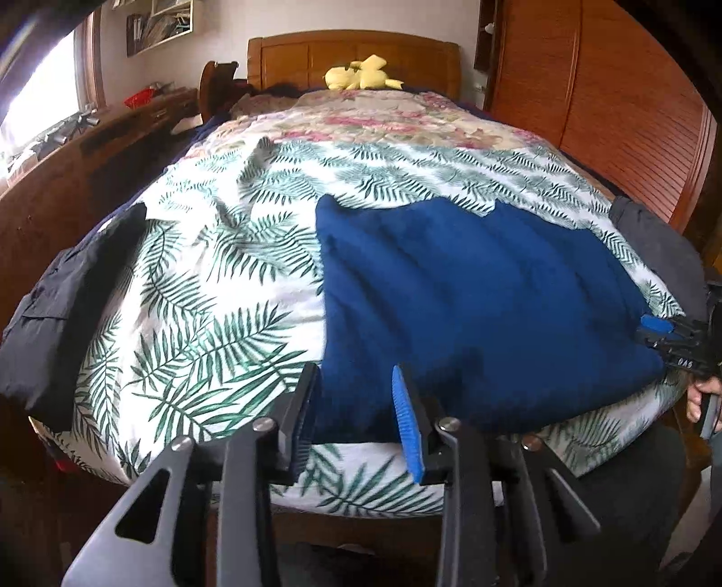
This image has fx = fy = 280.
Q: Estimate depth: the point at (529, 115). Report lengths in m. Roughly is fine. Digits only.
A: 1.00
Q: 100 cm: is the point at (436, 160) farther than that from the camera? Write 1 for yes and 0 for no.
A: 0
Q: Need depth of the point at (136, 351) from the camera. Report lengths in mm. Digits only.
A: 196
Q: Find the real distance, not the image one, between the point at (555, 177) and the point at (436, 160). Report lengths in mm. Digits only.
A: 357
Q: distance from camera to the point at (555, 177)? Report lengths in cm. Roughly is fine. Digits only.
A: 56
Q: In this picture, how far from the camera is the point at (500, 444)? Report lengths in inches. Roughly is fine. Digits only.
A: 3
